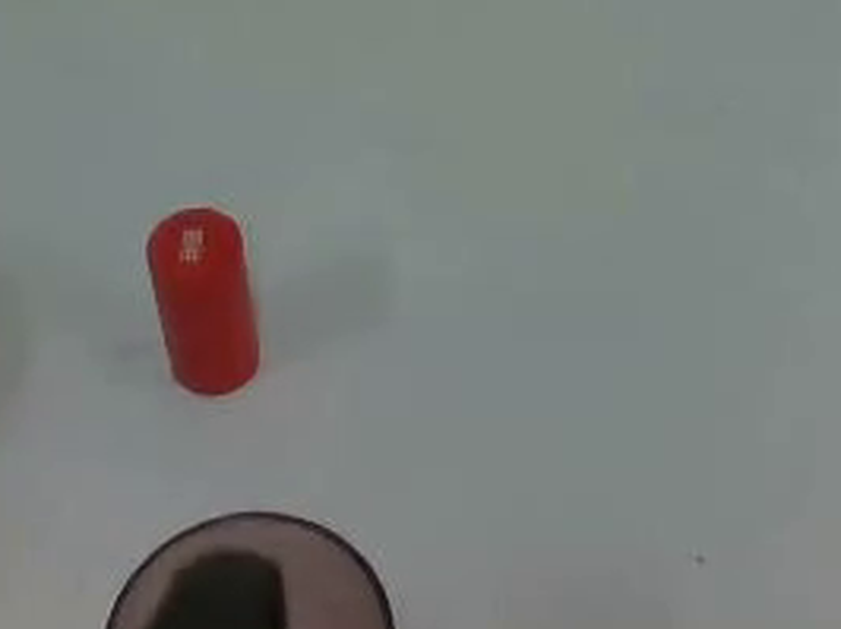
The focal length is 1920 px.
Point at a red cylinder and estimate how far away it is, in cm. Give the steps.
Position in the image: (194, 248)
Edges: (161, 310), (247, 293)
Apparent size = sqrt((247 - 161)**2 + (310 - 293)**2) = 88 px
Actual size ~ 2.7 cm
Distance = focal length * actual size / apparent size = 1920 * 2.7 / 88 = 58.9 cm
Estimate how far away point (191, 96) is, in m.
0.71
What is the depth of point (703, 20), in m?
0.71
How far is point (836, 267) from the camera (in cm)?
63.6
